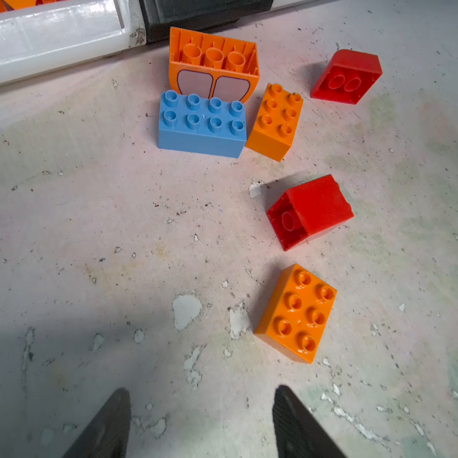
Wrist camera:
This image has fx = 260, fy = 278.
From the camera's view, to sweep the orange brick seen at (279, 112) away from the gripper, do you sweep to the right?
yes
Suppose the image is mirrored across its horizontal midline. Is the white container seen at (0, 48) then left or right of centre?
left
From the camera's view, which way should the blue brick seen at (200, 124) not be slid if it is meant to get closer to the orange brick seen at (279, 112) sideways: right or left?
left
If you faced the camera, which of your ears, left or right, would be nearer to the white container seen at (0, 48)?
right
